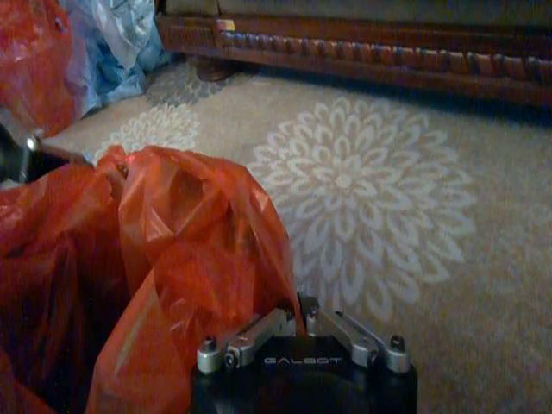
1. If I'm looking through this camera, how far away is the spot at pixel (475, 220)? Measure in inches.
17.7 inches
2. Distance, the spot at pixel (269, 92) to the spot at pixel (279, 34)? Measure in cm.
15.5 centimeters
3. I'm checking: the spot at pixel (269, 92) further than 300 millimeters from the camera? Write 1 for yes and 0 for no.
1
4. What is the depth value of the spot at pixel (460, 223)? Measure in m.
0.454 meters
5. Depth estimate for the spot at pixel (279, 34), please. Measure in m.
0.640 meters
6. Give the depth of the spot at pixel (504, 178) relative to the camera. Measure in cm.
47.9 centimeters
